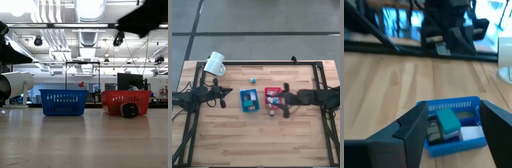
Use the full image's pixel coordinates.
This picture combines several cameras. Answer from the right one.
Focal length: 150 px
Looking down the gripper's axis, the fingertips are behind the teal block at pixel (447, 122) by 17 cm.
